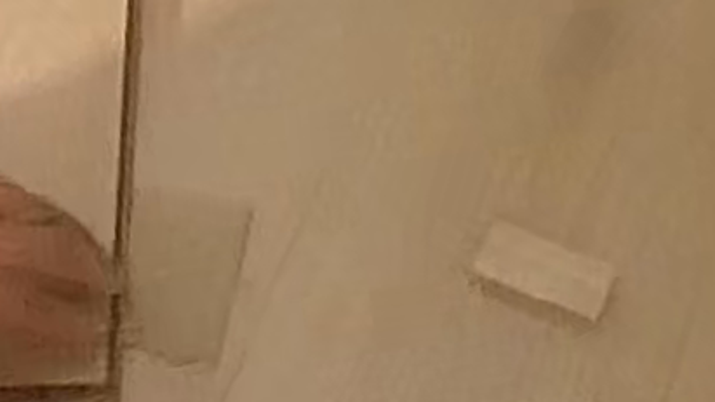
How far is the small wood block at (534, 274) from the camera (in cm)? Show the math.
Edges: (478, 247), (609, 301)
Actual size: about 7.2 cm
Apparent size = sqrt((609 - 478)^2 + (301 - 247)^2) = 142 px
Focal length: about 1230 px
Depth = focal length * actual size / apparent size = 1230 * 7.2 / 142 = 62.4 cm
